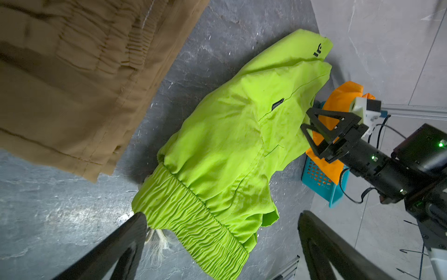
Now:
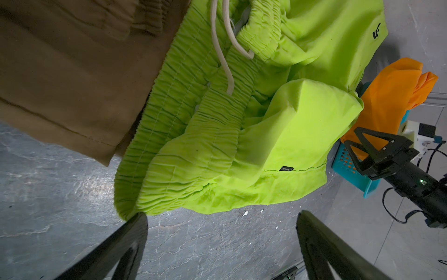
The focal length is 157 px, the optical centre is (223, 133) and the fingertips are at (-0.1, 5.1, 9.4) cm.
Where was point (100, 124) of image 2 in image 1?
[89, 146]
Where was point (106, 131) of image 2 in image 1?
[94, 151]
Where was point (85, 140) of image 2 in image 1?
[75, 161]
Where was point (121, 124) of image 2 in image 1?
[107, 145]
